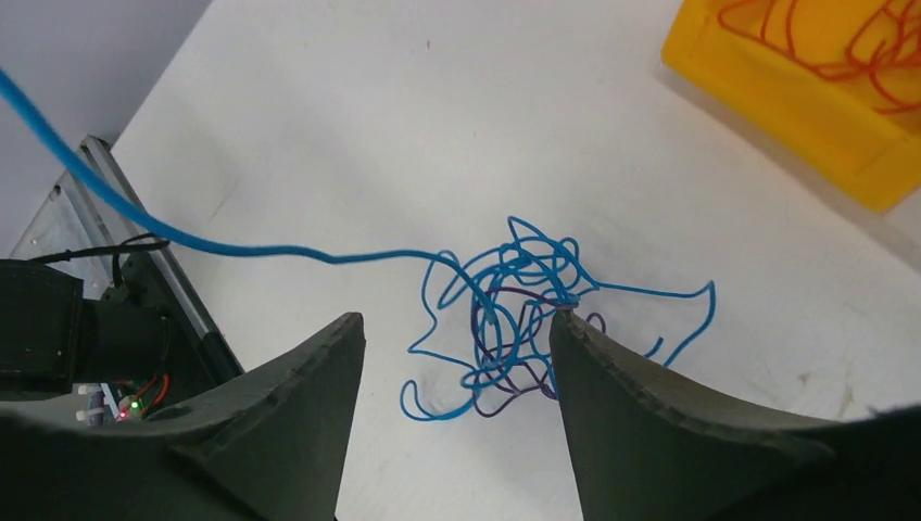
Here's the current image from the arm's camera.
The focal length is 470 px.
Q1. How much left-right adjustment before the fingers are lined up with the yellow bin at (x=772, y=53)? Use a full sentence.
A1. Relative to the jaws, the side-to-side position of the yellow bin at (x=772, y=53) is 5.3 in to the right.

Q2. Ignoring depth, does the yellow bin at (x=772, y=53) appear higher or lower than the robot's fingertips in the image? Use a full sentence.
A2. The yellow bin at (x=772, y=53) is higher in the image.

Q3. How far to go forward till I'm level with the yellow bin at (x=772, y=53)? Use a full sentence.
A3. The forward offset of the yellow bin at (x=772, y=53) from the gripper's fingertips along the approach axis is 4.3 in.

